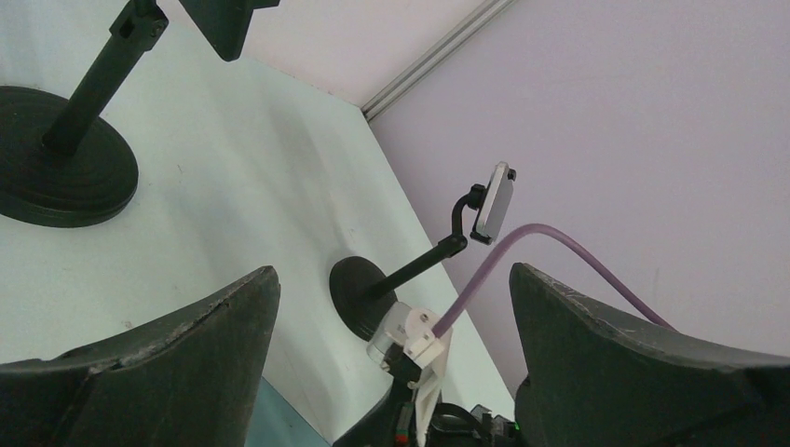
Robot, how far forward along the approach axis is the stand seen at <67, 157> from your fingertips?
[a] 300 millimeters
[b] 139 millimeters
[b] 139 millimeters
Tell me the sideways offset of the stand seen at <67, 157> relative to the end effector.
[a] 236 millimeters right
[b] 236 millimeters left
[b] 236 millimeters left
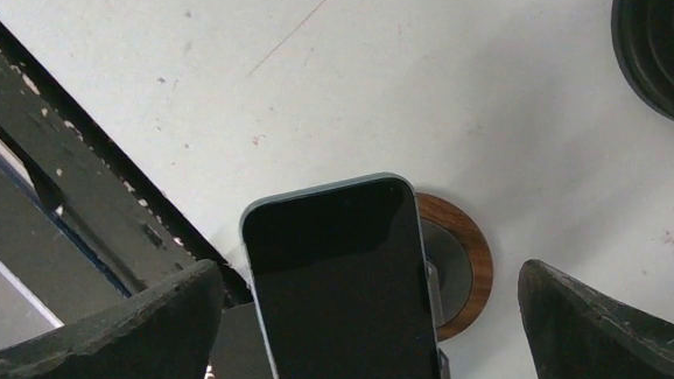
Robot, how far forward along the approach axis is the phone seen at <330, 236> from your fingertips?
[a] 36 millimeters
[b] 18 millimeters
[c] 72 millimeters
[a] 36 millimeters
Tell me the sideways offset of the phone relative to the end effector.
15 millimeters left
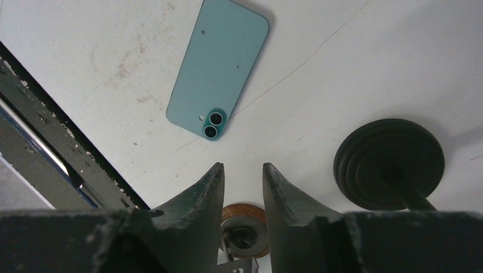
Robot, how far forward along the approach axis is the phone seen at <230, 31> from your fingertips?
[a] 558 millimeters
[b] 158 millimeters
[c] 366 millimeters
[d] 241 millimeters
[b] 158 millimeters
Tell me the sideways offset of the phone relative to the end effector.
12 millimeters left
